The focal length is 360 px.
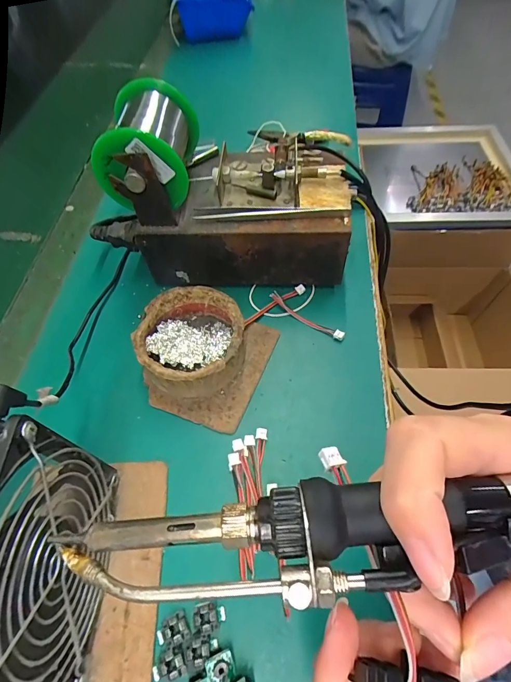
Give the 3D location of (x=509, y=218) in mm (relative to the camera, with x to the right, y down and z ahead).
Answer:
(644, -310, 924)

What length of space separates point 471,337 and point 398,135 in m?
0.710

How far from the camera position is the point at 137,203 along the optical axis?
282 mm

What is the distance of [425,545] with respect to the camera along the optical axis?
9.3 cm

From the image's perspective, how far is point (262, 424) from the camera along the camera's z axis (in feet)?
0.922

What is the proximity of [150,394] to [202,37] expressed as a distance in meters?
1.023

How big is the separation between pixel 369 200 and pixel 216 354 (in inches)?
8.61

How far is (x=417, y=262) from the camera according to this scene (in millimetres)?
1028

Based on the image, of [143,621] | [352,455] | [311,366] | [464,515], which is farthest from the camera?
[311,366]

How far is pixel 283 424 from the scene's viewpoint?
0.923 feet

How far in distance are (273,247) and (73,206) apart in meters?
0.269

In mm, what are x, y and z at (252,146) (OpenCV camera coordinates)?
(-4, -256, 479)

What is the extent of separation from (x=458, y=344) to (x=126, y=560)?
130.6cm

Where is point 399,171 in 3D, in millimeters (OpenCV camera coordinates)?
(429, -506, 1089)

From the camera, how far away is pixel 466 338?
50.18 inches

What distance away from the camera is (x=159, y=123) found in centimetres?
27.3

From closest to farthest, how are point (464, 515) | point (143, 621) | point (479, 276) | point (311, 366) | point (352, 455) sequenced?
point (464, 515) → point (143, 621) → point (352, 455) → point (311, 366) → point (479, 276)

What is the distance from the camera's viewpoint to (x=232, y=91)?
1030 millimetres

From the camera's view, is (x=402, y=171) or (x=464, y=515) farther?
(x=402, y=171)

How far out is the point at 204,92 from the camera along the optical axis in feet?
3.554

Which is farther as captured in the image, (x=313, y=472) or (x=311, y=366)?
(x=311, y=366)

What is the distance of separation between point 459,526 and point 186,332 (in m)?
0.249
